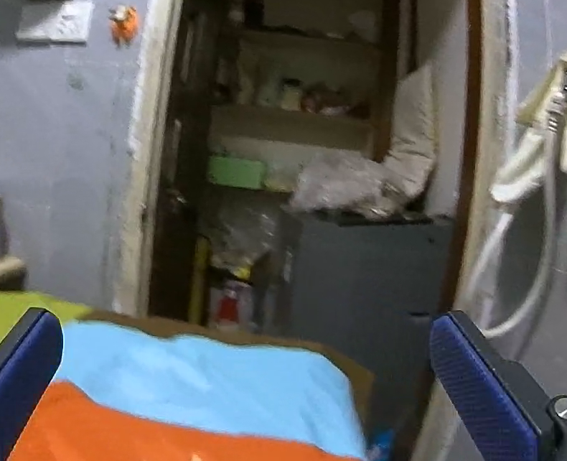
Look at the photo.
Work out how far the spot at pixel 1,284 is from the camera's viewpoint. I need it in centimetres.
76.4cm from the camera.
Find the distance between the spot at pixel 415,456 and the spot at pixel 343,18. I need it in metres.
Looks like 1.946m.
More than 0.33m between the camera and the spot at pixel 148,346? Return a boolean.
true
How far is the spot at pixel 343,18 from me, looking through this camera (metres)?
I'd say 2.036m.
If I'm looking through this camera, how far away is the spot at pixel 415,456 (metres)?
0.975m.
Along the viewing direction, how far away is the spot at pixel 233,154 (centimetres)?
Estimated at 213.5cm.
